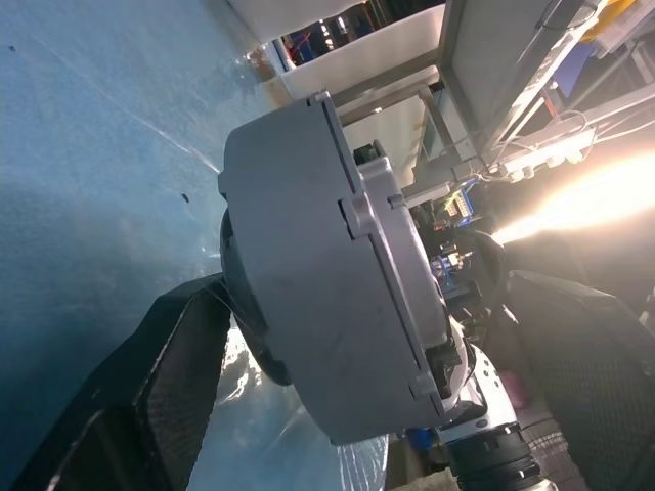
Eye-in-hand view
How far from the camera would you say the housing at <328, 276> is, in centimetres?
7.8
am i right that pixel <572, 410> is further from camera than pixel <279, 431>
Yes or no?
no
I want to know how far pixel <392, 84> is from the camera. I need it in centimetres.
101.5
